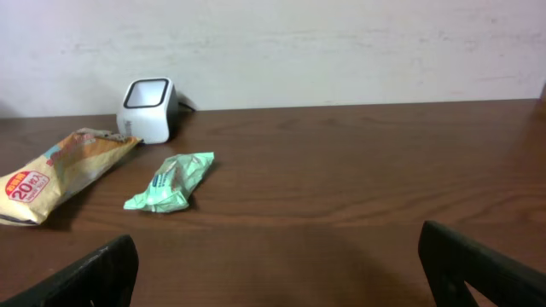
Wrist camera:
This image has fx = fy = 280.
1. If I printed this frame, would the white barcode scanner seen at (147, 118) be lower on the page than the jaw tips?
no
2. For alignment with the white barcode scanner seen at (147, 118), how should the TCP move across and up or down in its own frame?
left by 21.3 cm and down by 7.1 cm
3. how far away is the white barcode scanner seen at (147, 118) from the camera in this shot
47.0 cm
